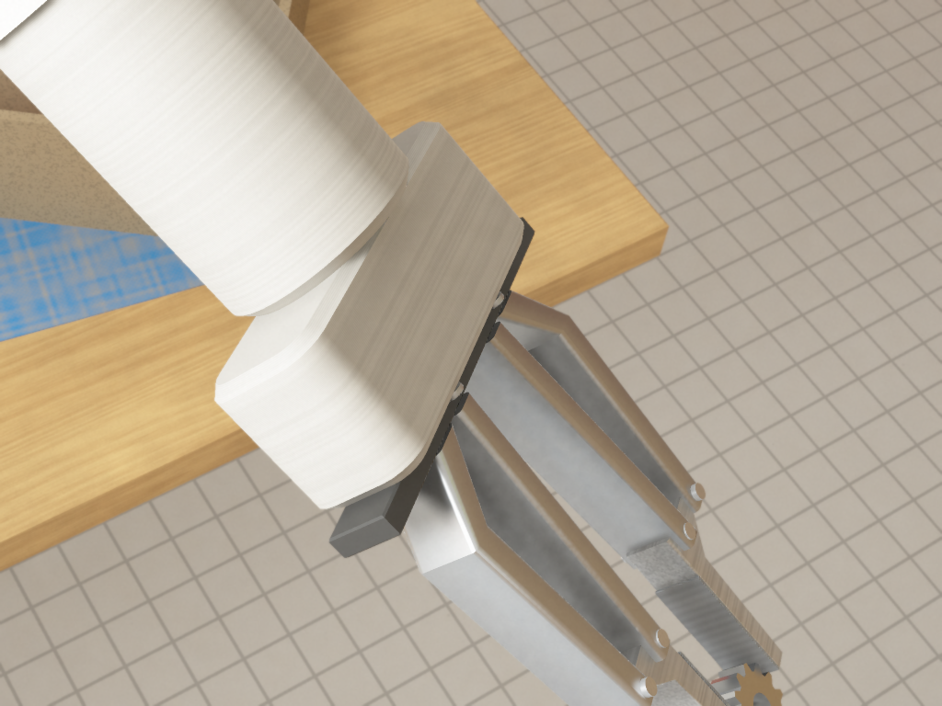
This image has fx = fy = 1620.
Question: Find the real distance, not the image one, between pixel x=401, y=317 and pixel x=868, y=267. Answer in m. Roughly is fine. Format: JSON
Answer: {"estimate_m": 1.7}

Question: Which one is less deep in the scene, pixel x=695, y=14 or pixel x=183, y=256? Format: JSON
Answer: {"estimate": "pixel x=183, y=256"}

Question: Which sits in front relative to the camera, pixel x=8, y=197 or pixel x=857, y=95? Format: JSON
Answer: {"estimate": "pixel x=8, y=197"}

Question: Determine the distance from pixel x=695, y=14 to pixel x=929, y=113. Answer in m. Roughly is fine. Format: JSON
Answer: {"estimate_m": 0.3}

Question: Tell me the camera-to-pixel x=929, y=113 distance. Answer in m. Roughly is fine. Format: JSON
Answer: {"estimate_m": 2.2}

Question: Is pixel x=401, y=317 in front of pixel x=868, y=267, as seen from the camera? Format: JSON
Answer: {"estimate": true}

